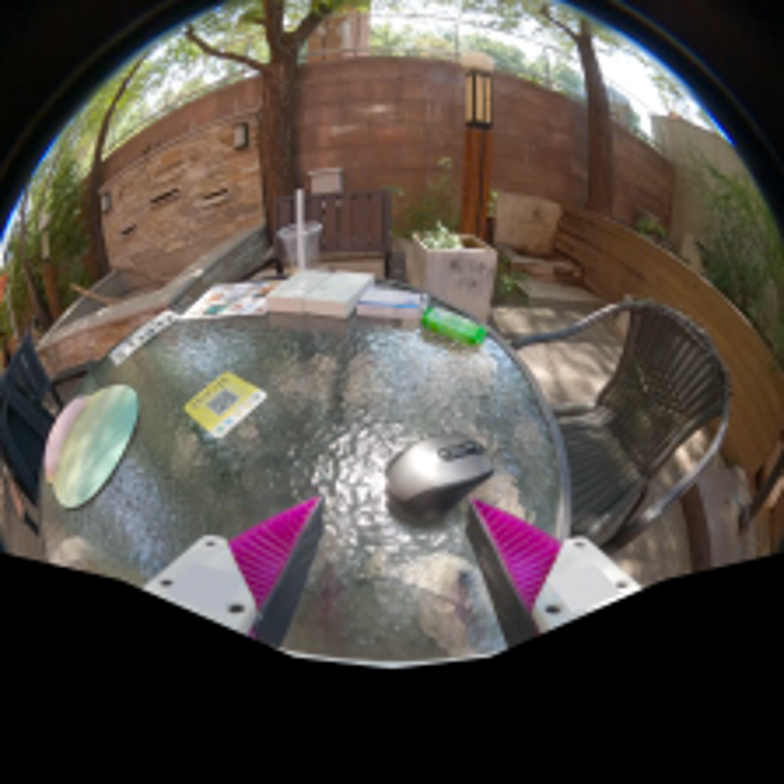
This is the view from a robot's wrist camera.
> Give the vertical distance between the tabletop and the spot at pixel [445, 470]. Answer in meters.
The spot at pixel [445, 470] is 0.034 metres above the tabletop.
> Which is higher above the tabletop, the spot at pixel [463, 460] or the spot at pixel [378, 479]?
Of the spot at pixel [463, 460] and the spot at pixel [378, 479], the spot at pixel [463, 460] is higher.
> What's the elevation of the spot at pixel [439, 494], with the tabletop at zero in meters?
Measured up from the tabletop, the spot at pixel [439, 494] is at 0.026 metres.
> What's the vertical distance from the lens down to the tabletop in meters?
The lens's height over the tabletop is 0.229 metres.
